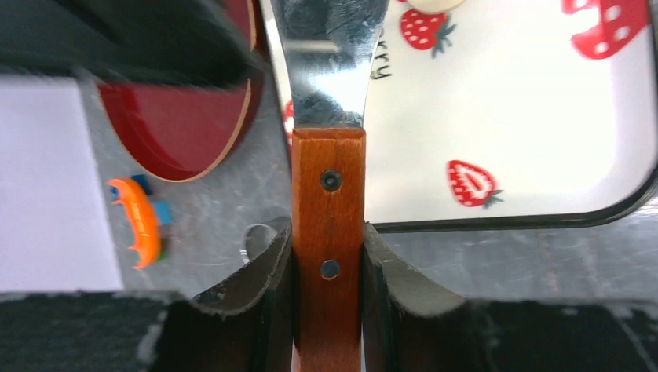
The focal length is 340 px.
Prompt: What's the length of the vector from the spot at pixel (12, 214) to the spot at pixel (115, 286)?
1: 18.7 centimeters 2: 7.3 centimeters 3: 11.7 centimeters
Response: 1

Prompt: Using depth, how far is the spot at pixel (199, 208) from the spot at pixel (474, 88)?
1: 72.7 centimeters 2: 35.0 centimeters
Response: 2

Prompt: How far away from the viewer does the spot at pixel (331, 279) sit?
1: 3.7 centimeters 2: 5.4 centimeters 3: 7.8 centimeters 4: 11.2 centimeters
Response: 4

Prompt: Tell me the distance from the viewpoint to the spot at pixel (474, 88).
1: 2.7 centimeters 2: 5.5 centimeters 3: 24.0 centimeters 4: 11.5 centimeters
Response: 3

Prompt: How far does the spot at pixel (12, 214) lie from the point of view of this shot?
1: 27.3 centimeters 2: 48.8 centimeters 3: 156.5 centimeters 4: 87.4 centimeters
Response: 2

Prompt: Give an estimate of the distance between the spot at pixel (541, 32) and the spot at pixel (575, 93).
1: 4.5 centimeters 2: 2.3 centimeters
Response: 1

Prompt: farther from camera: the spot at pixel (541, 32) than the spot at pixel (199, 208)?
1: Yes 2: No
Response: 2

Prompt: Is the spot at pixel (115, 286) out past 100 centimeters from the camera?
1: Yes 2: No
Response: 2

